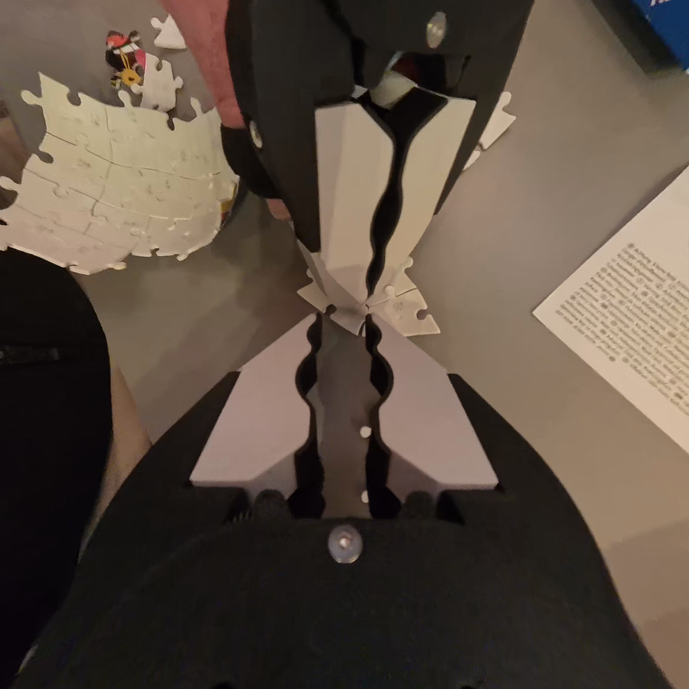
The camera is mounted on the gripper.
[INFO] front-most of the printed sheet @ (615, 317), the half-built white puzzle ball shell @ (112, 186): printed sheet
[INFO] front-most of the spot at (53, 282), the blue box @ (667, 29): blue box @ (667, 29)
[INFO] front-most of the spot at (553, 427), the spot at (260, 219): spot at (553, 427)
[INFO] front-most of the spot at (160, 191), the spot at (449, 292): spot at (449, 292)
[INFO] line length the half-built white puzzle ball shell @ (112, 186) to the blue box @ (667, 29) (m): 0.290
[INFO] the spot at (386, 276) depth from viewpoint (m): 0.134
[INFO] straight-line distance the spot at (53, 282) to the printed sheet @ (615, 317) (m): 0.322
